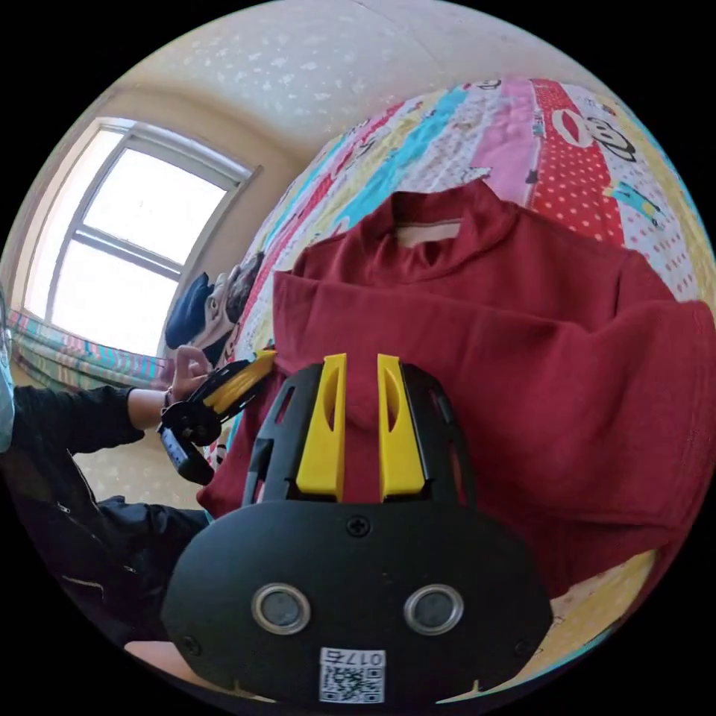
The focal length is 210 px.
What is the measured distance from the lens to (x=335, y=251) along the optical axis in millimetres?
270

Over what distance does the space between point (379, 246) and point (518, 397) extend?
21.4cm

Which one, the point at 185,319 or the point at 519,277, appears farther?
the point at 185,319

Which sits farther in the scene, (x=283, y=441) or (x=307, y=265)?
(x=307, y=265)

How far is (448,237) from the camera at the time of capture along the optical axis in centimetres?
16.3

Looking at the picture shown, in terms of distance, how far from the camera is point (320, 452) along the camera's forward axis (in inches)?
2.70

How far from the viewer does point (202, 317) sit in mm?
562

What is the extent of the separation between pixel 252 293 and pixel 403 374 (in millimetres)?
620

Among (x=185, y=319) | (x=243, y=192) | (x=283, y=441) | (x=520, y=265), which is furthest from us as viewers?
(x=243, y=192)

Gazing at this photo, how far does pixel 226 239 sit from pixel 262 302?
3.967 feet

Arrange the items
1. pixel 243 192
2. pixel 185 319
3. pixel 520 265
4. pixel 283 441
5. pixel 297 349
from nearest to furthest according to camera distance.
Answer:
pixel 283 441 → pixel 520 265 → pixel 297 349 → pixel 185 319 → pixel 243 192

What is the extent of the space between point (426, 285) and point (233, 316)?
0.653 meters

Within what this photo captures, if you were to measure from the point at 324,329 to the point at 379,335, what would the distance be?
7.7cm

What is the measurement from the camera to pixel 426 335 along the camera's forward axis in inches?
5.88

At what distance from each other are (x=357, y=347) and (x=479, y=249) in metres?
0.137

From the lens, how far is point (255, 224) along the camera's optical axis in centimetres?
118.6

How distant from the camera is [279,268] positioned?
17.85 inches

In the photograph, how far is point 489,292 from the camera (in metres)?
0.127

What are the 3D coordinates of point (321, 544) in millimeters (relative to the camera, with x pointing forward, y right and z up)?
(40, -9, -44)

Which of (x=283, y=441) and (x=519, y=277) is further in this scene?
(x=519, y=277)

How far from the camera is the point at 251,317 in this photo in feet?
1.627

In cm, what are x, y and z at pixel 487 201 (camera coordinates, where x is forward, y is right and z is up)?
(13.7, 12.1, 15.4)

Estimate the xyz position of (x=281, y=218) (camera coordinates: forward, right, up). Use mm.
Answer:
(710, -324, 611)
